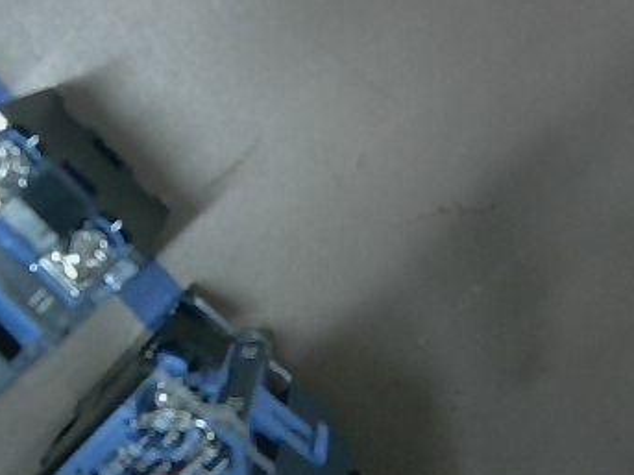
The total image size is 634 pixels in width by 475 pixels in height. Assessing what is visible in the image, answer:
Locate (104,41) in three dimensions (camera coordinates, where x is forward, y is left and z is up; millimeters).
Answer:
(141, 36, 33)

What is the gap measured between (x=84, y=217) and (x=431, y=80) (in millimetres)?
65

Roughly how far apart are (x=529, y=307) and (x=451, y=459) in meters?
0.03

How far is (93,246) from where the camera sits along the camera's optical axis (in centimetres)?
11.6

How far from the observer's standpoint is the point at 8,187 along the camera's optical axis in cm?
11.2

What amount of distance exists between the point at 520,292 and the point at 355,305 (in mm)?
30

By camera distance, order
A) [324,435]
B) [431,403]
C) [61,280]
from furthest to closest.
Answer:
1. [431,403]
2. [324,435]
3. [61,280]

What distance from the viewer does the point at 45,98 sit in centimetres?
13.1

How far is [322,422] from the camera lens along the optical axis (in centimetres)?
14.5

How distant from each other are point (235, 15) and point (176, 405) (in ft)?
0.21

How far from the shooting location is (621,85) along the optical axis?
0.488 ft

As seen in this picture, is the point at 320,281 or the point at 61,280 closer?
the point at 61,280

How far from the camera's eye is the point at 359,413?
0.16 meters

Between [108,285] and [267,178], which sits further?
[267,178]

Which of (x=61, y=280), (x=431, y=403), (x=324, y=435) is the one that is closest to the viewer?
(x=61, y=280)

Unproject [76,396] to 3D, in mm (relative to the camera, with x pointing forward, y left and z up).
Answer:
(157, 44, -29)

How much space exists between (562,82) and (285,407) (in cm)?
7.2

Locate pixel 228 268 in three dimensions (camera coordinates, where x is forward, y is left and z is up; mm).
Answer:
(153, 16, -6)

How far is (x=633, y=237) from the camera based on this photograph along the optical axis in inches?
6.13

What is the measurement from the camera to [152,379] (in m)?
0.13

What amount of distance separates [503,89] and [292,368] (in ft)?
0.20

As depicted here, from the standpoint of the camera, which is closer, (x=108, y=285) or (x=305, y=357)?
(x=108, y=285)

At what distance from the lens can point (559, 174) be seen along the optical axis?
0.499 feet
